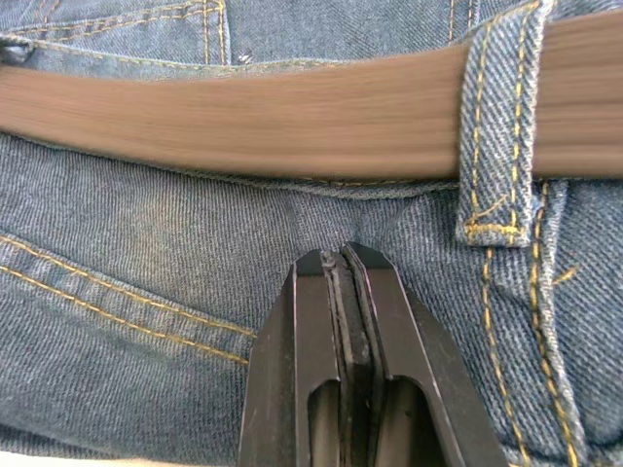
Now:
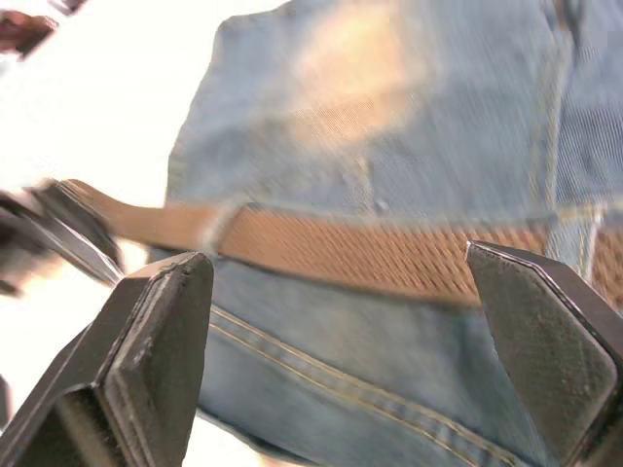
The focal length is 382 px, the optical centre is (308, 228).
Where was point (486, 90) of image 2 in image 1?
out of view
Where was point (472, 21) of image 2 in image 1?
out of view
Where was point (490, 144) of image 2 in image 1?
out of view
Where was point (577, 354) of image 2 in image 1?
on the gripper
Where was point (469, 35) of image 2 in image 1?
out of view
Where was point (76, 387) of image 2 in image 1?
on the gripper
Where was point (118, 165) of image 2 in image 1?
out of view
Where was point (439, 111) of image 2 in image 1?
out of view
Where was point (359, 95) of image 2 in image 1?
out of view
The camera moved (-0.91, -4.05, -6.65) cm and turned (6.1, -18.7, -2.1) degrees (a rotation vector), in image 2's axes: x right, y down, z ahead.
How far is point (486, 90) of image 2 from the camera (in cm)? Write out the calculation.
In image 1: out of view, so can't triangulate
Depth ~ 19.8 cm
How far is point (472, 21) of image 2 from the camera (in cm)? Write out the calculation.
In image 1: out of view, so can't triangulate
Depth ~ 22.5 cm
